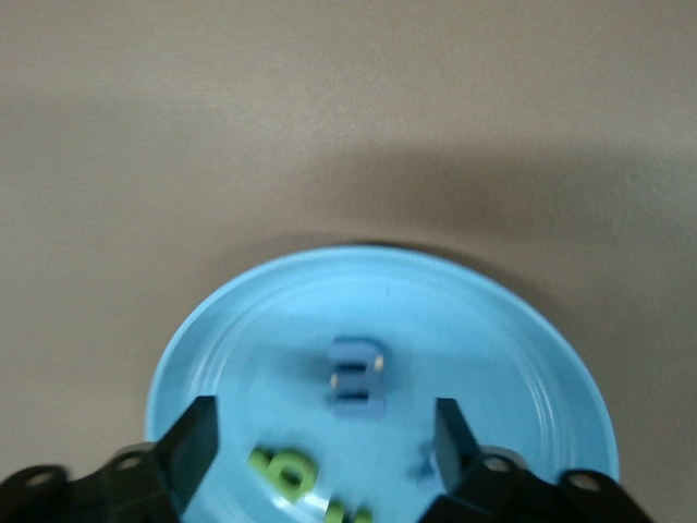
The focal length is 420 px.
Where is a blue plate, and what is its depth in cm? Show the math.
Location: (461, 338)
Endpoints: (153, 384), (594, 384)
Size in the image = 594 - 153 = 441 px
True size ≈ 18.0 cm
Distance = focal length * true size / size in the image = 420 * 18.0 / 441 = 17.1 cm
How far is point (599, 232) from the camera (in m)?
0.17
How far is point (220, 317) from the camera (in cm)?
18.4
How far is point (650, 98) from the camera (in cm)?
15.5
